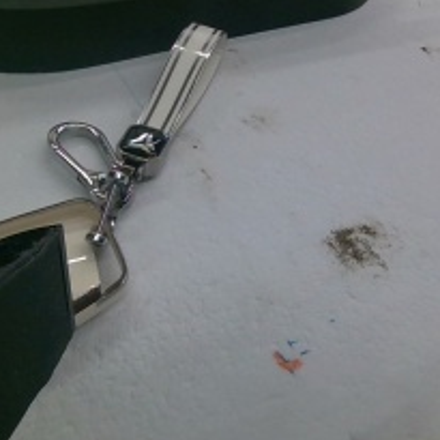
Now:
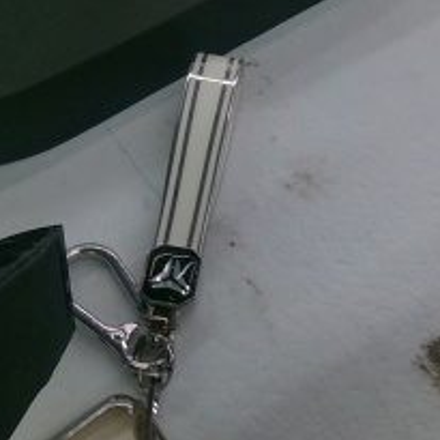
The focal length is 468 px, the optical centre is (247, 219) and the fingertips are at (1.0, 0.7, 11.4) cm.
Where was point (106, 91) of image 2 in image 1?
[119, 35]
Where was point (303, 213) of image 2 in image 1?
[254, 139]
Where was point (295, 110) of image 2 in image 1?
[260, 81]
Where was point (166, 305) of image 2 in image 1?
[135, 159]
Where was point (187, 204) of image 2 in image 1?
[165, 106]
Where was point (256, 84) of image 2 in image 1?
[233, 61]
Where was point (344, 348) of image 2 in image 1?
[269, 223]
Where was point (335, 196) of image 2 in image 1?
[281, 133]
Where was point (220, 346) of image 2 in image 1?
[170, 205]
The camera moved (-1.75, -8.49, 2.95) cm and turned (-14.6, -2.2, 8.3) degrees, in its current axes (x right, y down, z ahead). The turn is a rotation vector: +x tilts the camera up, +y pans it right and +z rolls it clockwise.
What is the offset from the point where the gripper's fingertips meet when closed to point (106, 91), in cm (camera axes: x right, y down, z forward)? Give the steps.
In image 1: (119, 35)
Lens distortion: small
With the camera's turn undone = (119, 35) rotated by (14.6, 2.2, -8.3) degrees = (84, -94)
Parallax in y = -94 − 91 = -185 px
Pixels from centre = -94 − 219 = -313 px
Depth = (focal length × move down − pixels from centre × move ahead) ÷ parallax = (468 × (-8.49) − (-313) × 2.95) ÷ (-185) = (-3973.32 − (-923.35)) ÷ (-185) = -3049.97 ÷ (-185) = 16.5 cm
Right of the camera = (x − centre x) × depth ÷ focal length = (106 − 247) × 16.5 ÷ 468 = -5.0 cm
Down from the camera = (y − centre y) × depth ÷ focal length = (91 − 219) × 16.5 ÷ 468 = -4.5 cm
Offset = (right, down, depth) − fingertips = (-5.0, -4.5, 16.5) − (1.0, 0.7, 11.4) = (-6.0, -5.2, 5.1) cm
Is that point where the fingertips would close? no
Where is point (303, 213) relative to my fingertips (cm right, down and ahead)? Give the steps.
In image 1: (254, 139)
Lens distortion: small
With the camera's turn undone = (254, 139) rotated by (14.6, 2.2, -8.3) degrees = (252, 6)
Parallax in y = 6 − 213 = -207 px
Pixels from centre = 6 − 219 = -213 px
Depth = (focal length × move down − pixels from centre × move ahead) ÷ parallax = (468 × (-8.49) − (-213) × 2.95) ÷ (-207) = (-3973.32 − (-628.35)) ÷ (-207) = -3344.97 ÷ (-207) = 16.2 cm
Right of the camera = (x − centre x) × depth ÷ focal length = (303 − 247) × 16.2 ÷ 468 = 1.9 cm
Down from the camera = (y − centre y) × depth ÷ focal length = (213 − 219) × 16.2 ÷ 468 = -0.2 cm
Offset = (right, down, depth) − fingertips = (1.9, -0.2, 16.2) − (1.0, 0.7, 11.4) = (0.9, -0.9, 4.8) cm
Is that point where the fingertips would close? no
